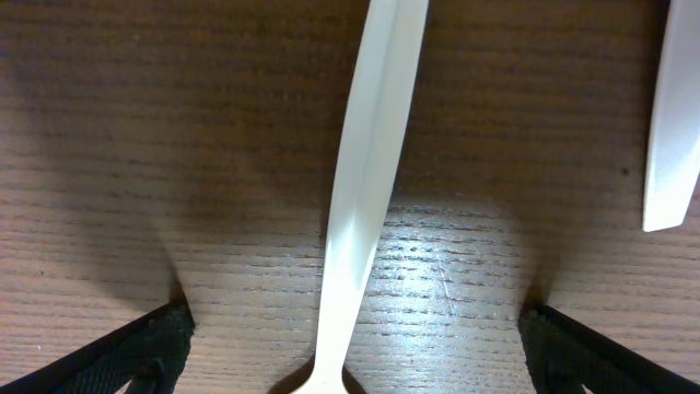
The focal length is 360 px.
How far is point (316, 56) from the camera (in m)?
0.065
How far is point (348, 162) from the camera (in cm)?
7.4
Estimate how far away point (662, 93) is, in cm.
6.7
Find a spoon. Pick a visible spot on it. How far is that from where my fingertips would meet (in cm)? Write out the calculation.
Where the fingertips would meet: pixel (348, 323), depth ≈ 9.5 cm
Spoon: pixel (395, 23), depth ≈ 6.1 cm
Forward = object depth − fingertip depth = 6.1 − 9.5 = -3.4 cm
Right of the fingertips ≈ 0.8 cm
Down from the fingertips ≈ -6.4 cm
Straight-line distance = √(forward² + right² + down²) = √((-3.4)² + 0.8² + (-6.4)²) = 7.3 cm
